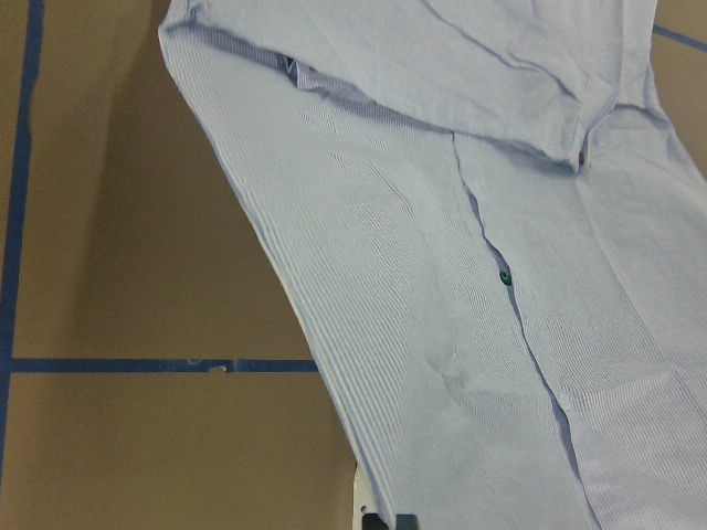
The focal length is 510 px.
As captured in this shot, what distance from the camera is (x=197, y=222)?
383mm

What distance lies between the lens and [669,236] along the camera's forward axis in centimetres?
48.4

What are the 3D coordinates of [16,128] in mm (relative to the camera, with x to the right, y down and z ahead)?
(-226, -93, 341)

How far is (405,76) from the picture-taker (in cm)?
38.8

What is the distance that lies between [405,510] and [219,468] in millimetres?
232

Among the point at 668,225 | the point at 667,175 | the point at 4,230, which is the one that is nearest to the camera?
the point at 4,230

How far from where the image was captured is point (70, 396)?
34.1cm

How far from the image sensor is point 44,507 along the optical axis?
331 millimetres

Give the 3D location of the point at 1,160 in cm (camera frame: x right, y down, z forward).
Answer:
(-23.3, -7.1, 33.8)

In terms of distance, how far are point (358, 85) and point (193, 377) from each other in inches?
9.40

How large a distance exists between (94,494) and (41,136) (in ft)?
0.799

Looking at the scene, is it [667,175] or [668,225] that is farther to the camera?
[667,175]

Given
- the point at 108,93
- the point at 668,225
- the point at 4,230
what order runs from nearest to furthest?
the point at 4,230 < the point at 108,93 < the point at 668,225

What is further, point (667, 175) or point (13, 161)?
point (667, 175)

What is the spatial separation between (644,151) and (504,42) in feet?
0.675

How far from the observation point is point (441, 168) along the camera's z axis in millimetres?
387

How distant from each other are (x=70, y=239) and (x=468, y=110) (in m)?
0.313

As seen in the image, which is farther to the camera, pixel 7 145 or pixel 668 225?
pixel 668 225

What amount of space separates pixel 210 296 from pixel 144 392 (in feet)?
0.265

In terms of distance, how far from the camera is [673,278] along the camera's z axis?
46.5 centimetres

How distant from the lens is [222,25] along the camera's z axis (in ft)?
1.085

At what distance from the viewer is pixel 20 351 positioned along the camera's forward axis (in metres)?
0.336

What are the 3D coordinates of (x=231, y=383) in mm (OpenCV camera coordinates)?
(-90, 85, 379)
